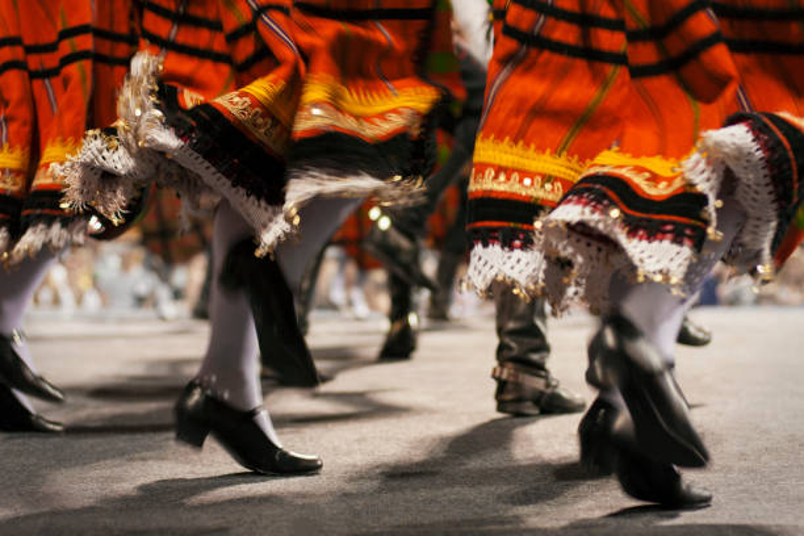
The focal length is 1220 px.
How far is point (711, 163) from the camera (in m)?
1.586
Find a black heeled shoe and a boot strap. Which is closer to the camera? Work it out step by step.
Black heeled shoe: at (645, 392), depth ≈ 156.9 cm
Boot strap: at (520, 377), depth ≈ 257.8 cm
Comparison: 156.9 < 257.8
Closer to the camera: black heeled shoe
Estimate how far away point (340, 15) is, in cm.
193.9
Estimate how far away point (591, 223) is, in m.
1.588
